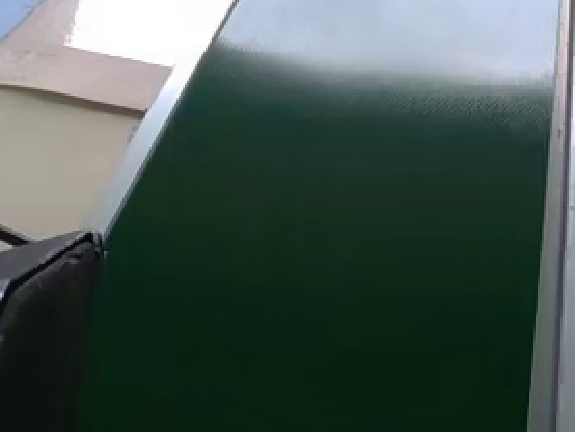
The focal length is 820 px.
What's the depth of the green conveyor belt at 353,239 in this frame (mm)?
It's roughly 144 mm from the lens.
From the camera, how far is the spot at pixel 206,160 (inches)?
The spot at pixel 206,160 sits about 6.4 in away.
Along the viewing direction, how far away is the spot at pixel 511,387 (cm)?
It's roughly 12.0 cm from the lens.
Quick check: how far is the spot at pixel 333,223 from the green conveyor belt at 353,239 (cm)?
Somewhere around 0.5 cm.
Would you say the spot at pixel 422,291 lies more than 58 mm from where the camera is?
Yes.
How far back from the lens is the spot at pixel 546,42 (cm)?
It's roughly 17.1 cm from the lens.
